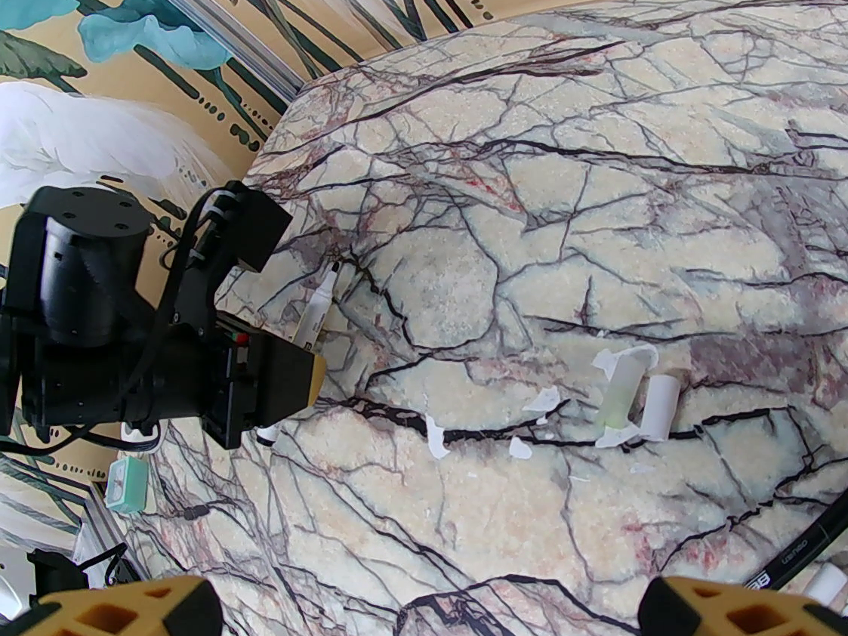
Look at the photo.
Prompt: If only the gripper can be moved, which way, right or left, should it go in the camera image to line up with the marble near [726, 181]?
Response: right

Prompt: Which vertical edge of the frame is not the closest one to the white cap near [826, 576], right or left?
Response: left

